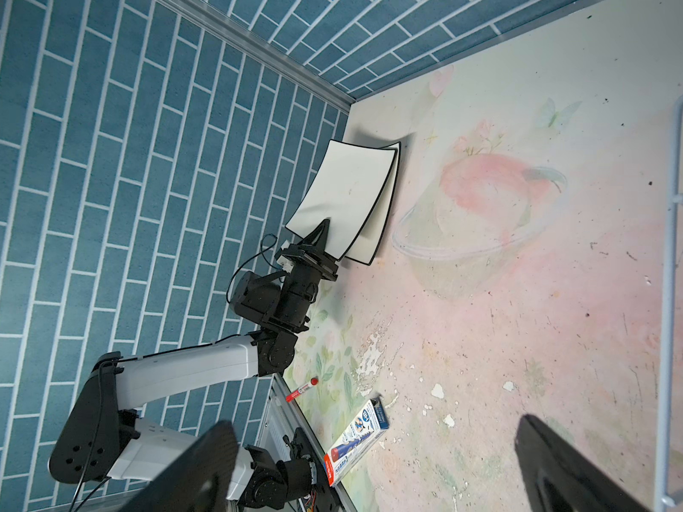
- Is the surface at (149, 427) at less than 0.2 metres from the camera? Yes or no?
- no
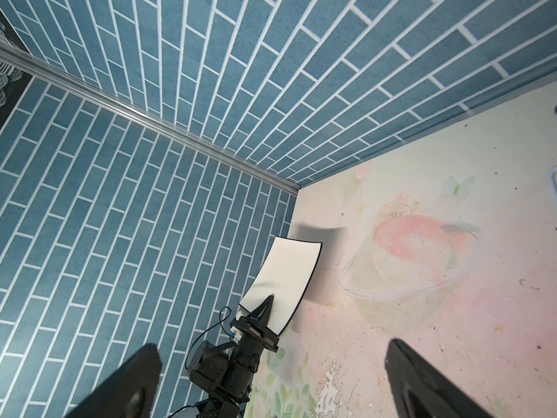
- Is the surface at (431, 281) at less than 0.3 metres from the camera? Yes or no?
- no
